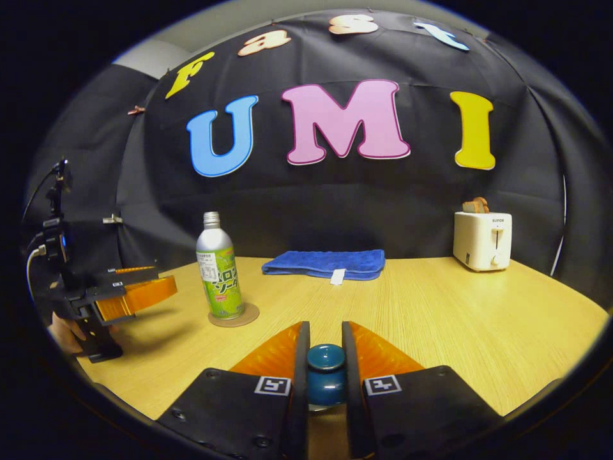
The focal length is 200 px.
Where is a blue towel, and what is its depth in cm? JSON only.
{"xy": [295, 262], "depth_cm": 62.5}
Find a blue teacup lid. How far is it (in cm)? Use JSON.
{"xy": [324, 356], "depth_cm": 9.4}
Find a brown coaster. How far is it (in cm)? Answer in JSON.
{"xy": [250, 310], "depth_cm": 32.9}
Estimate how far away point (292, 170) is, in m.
0.610
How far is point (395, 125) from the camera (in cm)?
50.3
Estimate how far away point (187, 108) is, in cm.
51.3
